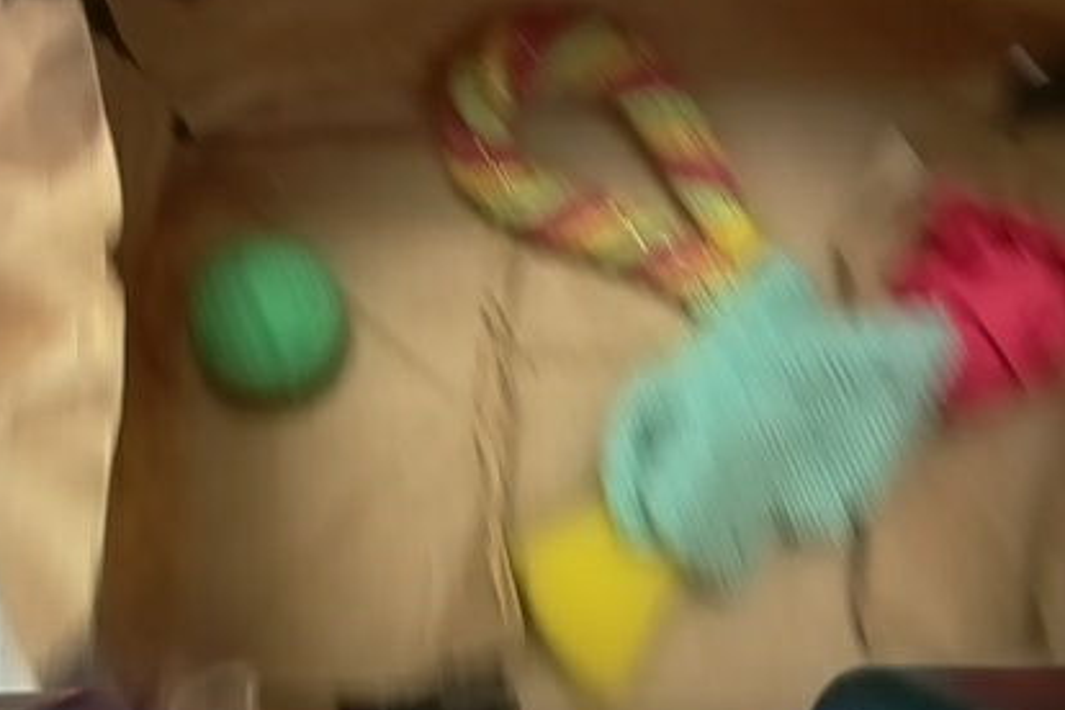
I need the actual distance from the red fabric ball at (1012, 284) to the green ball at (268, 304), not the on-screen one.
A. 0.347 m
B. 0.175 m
B. 0.175 m
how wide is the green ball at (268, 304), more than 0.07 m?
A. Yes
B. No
B. No
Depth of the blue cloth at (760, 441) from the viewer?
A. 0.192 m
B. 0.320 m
A. 0.192 m
